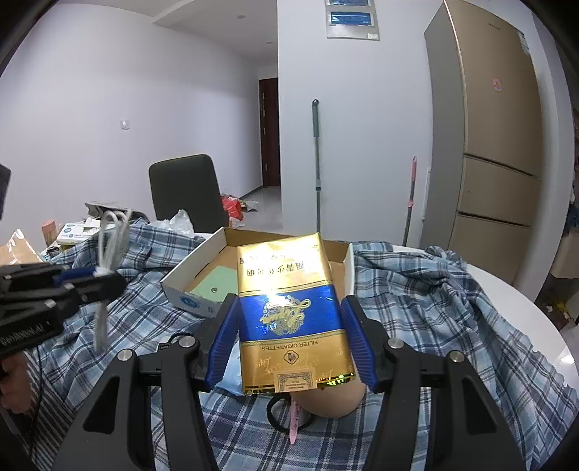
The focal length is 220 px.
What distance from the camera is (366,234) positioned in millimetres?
1390

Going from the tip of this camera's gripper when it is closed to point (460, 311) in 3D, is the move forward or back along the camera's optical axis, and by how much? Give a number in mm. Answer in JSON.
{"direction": "forward", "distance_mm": 68}

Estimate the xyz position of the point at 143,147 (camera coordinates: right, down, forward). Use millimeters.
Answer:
(-1285, -834, 1529)

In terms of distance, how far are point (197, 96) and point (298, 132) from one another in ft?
5.57

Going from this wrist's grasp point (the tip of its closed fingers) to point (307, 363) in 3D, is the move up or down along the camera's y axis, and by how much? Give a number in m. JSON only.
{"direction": "down", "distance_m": 0.021}

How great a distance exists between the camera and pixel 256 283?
11.7 cm

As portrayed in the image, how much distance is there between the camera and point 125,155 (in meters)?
1.36

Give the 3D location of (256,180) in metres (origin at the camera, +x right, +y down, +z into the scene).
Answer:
(-0.592, -1.127, 3.978)

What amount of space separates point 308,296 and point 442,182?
1.17m

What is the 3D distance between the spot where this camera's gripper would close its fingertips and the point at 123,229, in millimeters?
134

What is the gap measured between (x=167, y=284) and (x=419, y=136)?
4.559ft

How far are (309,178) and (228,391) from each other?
1309mm

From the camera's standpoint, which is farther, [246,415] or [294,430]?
[246,415]

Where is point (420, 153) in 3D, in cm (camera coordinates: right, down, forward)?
(78.3, -52.4, 107.8)

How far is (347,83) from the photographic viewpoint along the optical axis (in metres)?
1.03

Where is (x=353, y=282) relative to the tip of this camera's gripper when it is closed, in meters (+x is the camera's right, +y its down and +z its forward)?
(0.079, 0.014, 0.138)

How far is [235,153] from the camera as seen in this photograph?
122.50 inches

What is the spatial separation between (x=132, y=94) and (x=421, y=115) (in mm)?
2176

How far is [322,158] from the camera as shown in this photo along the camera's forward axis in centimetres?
127.5

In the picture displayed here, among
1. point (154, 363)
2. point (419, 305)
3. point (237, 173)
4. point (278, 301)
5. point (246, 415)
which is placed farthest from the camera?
point (237, 173)

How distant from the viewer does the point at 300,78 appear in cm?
108.6

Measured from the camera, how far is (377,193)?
1.26 metres

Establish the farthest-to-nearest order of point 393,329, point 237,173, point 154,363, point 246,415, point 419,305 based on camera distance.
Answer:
1. point 237,173
2. point 419,305
3. point 393,329
4. point 246,415
5. point 154,363

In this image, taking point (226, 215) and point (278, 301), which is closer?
point (278, 301)

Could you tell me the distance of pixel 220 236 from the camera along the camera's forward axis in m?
0.40

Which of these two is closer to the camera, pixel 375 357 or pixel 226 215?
pixel 375 357

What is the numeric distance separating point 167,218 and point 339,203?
101.2cm
